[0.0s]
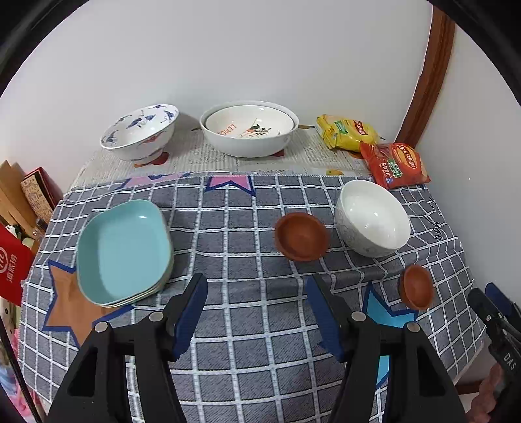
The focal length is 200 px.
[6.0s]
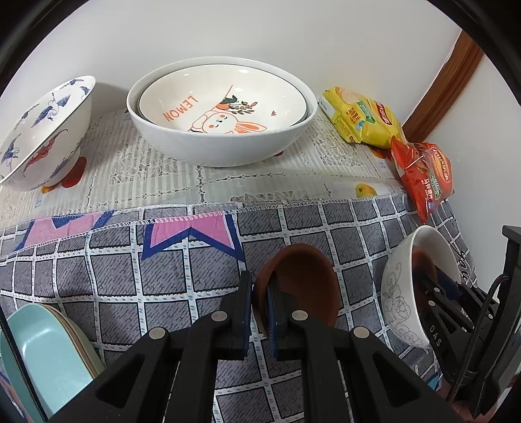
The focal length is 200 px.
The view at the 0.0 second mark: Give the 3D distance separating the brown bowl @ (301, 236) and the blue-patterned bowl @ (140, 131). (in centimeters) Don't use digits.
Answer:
forty-three centimetres
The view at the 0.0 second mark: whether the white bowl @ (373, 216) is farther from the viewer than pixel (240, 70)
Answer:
nope
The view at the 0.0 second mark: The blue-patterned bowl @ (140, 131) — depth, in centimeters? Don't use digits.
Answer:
thirty-nine centimetres
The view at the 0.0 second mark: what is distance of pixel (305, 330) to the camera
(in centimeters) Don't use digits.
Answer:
twenty-one centimetres
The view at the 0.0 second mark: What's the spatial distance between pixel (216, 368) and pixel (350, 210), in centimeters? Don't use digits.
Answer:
twenty-eight centimetres
